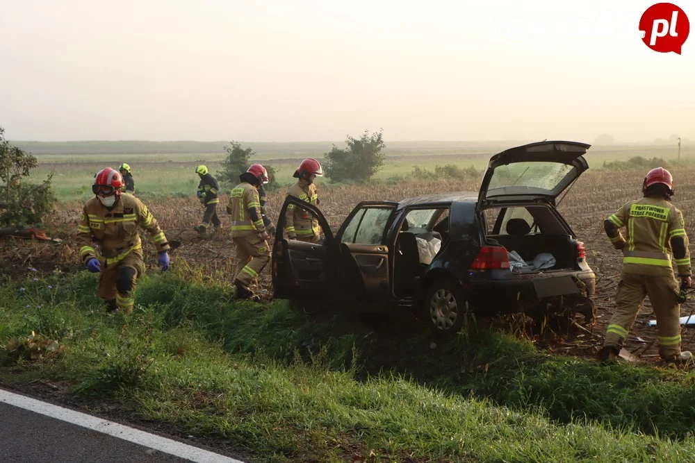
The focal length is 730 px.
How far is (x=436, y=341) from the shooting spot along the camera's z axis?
295 inches

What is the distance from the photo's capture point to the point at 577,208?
19859 millimetres

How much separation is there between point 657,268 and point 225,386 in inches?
159

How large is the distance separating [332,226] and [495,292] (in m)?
10.5

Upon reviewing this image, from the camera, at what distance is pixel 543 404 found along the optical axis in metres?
6.07

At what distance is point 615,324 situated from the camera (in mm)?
6730

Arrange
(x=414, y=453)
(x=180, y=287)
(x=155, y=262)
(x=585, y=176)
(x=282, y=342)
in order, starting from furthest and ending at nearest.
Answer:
(x=585, y=176), (x=155, y=262), (x=180, y=287), (x=282, y=342), (x=414, y=453)

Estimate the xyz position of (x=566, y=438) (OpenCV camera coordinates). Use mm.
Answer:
(1324, 1251, 4391)

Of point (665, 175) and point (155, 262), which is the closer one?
point (665, 175)

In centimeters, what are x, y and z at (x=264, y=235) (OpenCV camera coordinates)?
(-120, 6, 1052)

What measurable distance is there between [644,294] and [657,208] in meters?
0.83

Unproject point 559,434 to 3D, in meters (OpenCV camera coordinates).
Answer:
(1.30, 1.25, 4.46)

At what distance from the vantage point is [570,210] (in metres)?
19.4

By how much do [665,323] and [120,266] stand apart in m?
5.77

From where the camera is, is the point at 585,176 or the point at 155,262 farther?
the point at 585,176

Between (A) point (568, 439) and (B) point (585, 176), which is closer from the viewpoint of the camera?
(A) point (568, 439)

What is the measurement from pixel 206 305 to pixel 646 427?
238 inches

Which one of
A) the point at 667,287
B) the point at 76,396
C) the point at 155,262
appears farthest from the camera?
the point at 155,262

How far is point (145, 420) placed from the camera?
16.6ft

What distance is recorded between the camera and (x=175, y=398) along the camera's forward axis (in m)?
5.39

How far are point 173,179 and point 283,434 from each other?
1850 inches

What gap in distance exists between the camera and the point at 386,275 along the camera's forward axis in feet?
25.4

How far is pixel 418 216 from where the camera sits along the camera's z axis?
8.72m
